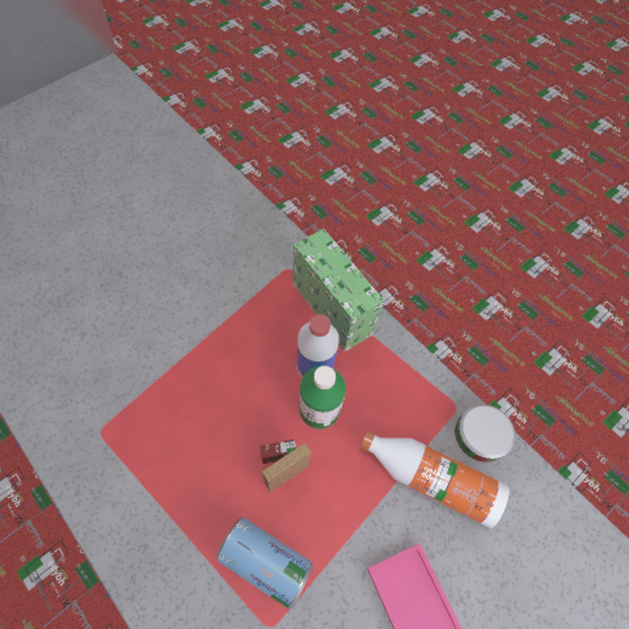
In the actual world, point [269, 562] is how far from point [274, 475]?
0.112 m
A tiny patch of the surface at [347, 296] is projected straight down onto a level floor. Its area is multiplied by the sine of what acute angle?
90 degrees
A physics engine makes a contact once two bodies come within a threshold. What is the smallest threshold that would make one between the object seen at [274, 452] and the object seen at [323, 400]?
0.040 m
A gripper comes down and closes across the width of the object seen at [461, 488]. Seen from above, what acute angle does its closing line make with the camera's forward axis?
26 degrees
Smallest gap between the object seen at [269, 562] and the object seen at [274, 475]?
0.052 m
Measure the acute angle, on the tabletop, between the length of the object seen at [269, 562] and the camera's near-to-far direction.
66 degrees
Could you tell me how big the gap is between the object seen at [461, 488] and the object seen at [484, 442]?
0.026 m
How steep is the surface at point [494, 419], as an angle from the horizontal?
0 degrees
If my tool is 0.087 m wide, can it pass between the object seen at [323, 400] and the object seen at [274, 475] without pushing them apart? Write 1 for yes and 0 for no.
0
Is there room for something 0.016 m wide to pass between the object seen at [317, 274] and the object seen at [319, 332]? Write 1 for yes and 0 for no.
1
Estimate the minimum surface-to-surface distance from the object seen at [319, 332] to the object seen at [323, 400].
0.010 m
